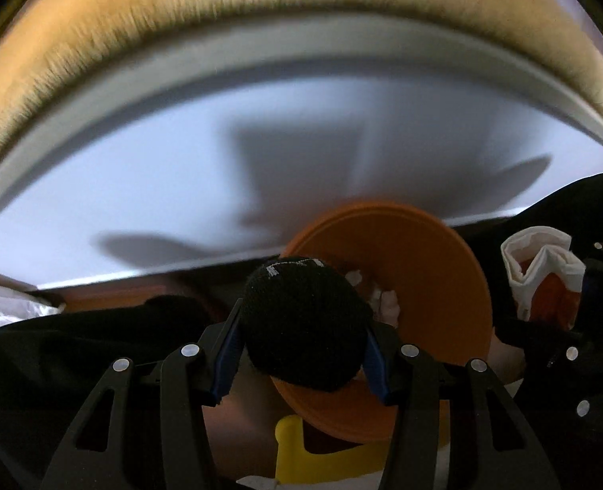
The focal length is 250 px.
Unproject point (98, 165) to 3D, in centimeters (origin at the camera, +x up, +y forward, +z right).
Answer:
(6.1, 13.1, -15.4)

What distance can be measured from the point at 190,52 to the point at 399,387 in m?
0.159

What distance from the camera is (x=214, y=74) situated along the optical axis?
0.097 metres

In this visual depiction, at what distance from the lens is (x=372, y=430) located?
178 millimetres

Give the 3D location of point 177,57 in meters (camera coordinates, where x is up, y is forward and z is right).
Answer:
(0.089, 0.079, -0.059)

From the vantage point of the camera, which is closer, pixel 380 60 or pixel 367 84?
pixel 380 60

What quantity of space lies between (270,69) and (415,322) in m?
0.397

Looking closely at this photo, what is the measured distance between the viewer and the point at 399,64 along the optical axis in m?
0.101

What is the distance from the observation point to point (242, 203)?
241mm

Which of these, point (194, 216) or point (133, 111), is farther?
point (194, 216)

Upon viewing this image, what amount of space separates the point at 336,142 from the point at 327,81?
61mm

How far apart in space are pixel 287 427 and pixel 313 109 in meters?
0.475

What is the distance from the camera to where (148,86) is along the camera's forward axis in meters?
0.089

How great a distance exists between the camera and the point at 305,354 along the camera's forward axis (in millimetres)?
89

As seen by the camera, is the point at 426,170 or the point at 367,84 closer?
the point at 367,84

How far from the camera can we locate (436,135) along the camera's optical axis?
0.173 meters

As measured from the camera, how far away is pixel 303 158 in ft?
0.620

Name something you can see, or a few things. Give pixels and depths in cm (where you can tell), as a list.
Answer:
- bed [179, 177]: 18.0 cm
- wrapper [542, 281]
- black fuzzy ball [303, 321]: 8.8 cm
- orange trash bin [430, 288]: 30.6 cm
